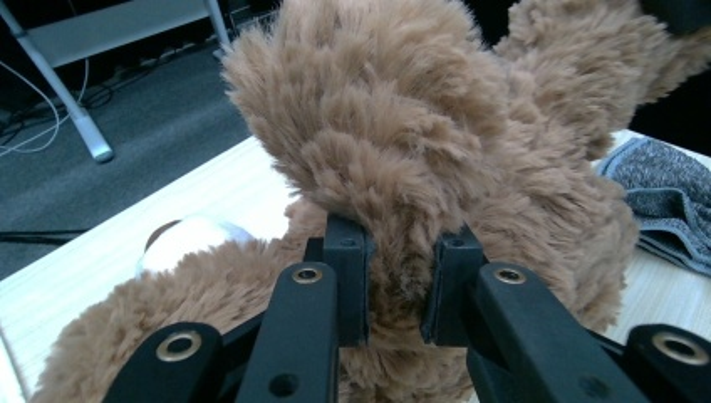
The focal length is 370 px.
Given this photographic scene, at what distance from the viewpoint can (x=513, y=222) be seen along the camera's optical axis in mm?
99

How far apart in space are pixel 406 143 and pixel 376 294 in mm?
37

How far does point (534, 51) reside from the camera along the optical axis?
144 millimetres

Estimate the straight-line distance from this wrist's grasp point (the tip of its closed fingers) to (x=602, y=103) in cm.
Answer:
8.7

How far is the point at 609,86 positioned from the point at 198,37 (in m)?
2.43

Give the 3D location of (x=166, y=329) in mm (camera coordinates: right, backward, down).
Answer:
(-31, -60, 21)

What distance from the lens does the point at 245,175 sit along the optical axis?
377 mm

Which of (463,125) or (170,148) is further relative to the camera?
(170,148)

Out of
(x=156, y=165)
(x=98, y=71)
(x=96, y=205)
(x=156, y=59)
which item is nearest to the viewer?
(x=96, y=205)

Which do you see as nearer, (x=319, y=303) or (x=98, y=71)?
(x=319, y=303)

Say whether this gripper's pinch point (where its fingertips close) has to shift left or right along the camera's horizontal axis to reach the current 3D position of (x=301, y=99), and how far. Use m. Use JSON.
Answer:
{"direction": "left", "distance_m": 0.022}

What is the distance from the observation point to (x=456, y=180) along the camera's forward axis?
0.287 feet

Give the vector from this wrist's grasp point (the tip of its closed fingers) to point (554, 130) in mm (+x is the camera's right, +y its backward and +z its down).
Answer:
(56, -7, -31)

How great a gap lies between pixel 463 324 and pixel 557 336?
0.091 feet

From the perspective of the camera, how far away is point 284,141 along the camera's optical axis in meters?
0.09

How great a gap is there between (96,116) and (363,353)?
205.3 centimetres

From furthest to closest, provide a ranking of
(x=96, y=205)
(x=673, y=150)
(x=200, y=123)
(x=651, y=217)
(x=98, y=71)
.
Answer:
(x=98, y=71)
(x=200, y=123)
(x=96, y=205)
(x=673, y=150)
(x=651, y=217)

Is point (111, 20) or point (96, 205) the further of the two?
point (111, 20)

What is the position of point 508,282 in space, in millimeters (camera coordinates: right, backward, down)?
(30, -70, 16)

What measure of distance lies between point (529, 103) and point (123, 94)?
7.041 ft

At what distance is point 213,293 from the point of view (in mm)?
97

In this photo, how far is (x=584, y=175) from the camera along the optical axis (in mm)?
111

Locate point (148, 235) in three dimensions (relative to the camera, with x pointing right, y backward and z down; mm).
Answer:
(-188, -329, 31)

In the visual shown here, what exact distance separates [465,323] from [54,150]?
1.95 meters

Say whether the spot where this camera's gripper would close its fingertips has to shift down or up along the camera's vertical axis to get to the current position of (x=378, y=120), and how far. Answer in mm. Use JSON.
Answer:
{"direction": "up", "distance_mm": 26}

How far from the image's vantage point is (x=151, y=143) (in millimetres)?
1511

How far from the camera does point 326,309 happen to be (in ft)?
0.20
